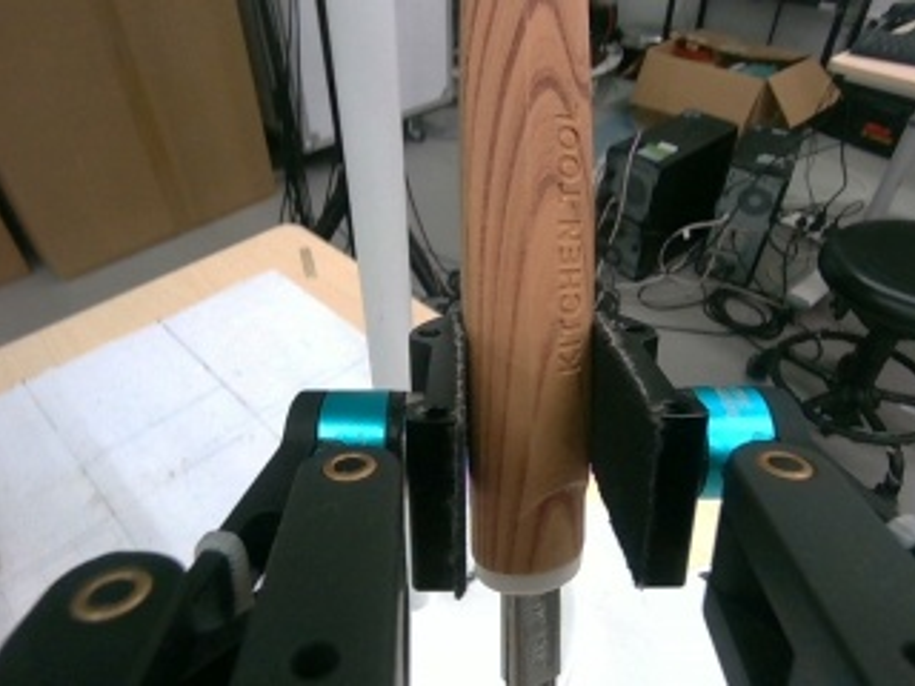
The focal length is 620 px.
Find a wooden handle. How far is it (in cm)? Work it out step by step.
Location: (527, 118)
Edge pixels: (464, 297), (592, 295)
Size in pixels = √((592 − 464)² + (297 − 295)²) = 128 px
Actual size ≈ 2.0 cm
Distance from the camera = focal length × actual size / size in pixels = 620 × 2.0 / 128 = 9.7 cm
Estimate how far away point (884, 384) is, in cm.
139.4
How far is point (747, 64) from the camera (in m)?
2.398
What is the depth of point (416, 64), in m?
2.322
